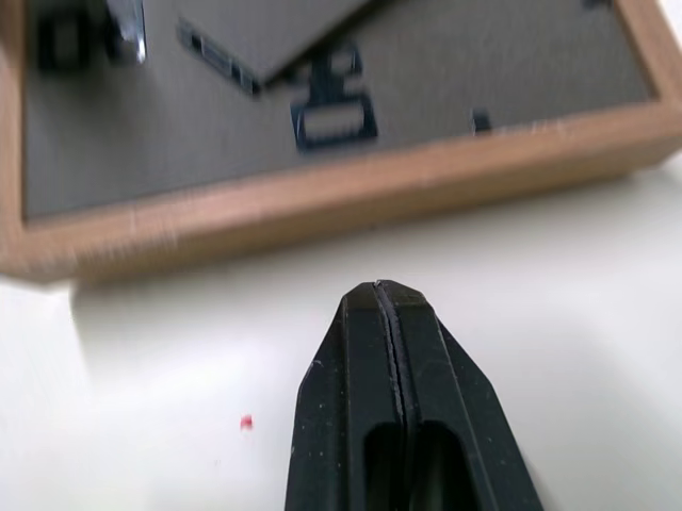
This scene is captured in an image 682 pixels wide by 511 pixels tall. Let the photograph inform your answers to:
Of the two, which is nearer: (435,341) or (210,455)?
(435,341)

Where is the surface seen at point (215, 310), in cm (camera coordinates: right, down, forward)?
(-3.4, 1.6, 11.8)

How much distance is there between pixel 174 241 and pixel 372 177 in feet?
0.172

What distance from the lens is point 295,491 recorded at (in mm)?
52

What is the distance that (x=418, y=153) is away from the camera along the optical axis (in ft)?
0.357

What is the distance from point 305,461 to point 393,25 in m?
0.120

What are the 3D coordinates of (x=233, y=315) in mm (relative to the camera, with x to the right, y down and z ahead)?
(-28, 17, 117)

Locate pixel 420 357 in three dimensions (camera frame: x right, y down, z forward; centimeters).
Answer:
(1.3, 1.6, 6.6)

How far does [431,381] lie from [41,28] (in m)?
0.148

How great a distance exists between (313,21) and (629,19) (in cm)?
9.0

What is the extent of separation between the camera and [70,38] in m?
0.123

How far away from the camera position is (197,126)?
4.50 inches

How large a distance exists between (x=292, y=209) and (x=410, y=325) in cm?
4.7

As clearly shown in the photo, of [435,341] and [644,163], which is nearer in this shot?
[435,341]

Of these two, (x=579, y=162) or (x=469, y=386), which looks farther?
(x=579, y=162)

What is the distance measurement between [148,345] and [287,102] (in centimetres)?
7.8

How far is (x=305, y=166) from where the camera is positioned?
0.109 m

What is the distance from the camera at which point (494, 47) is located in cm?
12.0

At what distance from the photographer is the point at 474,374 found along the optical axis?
2.58 inches

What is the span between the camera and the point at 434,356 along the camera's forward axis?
0.066 meters

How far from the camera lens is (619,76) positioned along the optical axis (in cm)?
11.4
